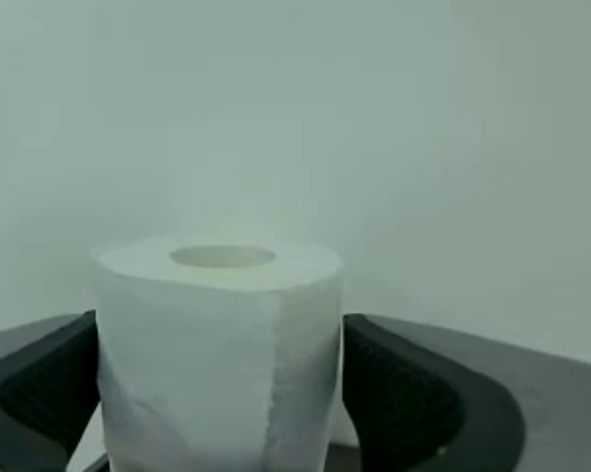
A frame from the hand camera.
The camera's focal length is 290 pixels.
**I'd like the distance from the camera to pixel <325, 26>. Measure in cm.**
14.7 cm

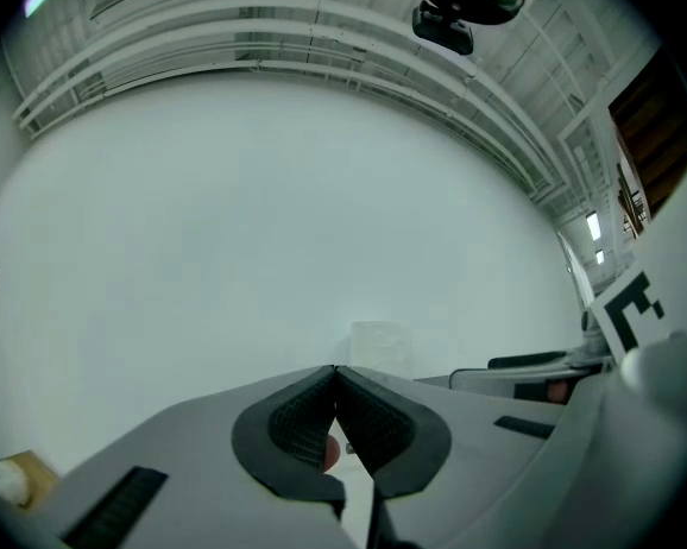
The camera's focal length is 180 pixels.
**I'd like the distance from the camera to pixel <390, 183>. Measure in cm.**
55.5 cm

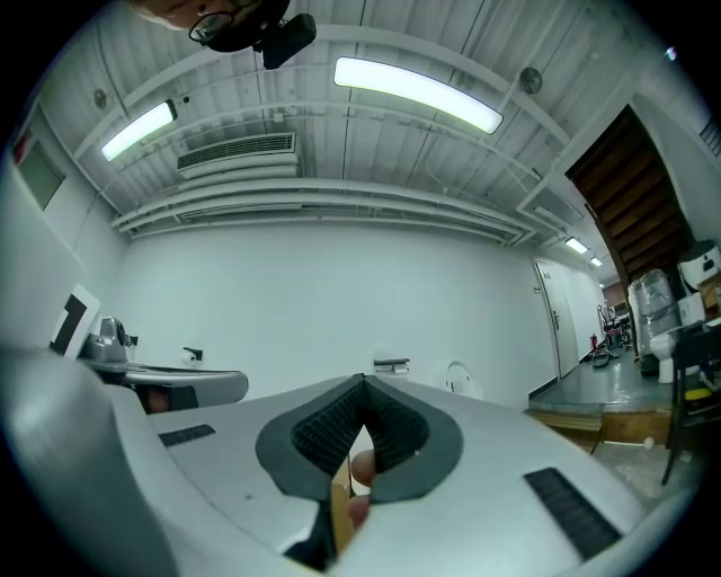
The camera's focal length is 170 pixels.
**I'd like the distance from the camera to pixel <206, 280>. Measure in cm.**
142.4 cm

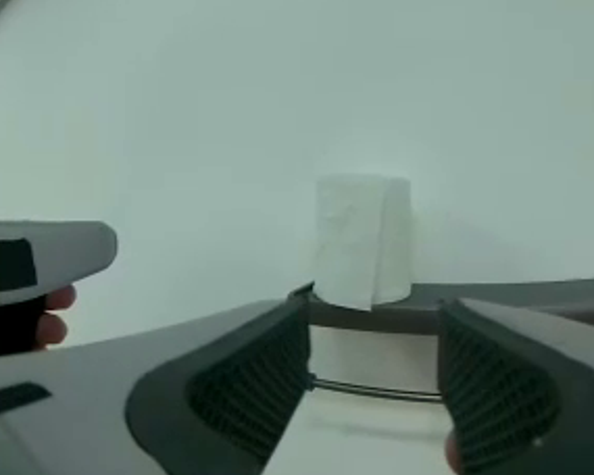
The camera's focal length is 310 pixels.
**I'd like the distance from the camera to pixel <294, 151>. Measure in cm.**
39.0 cm

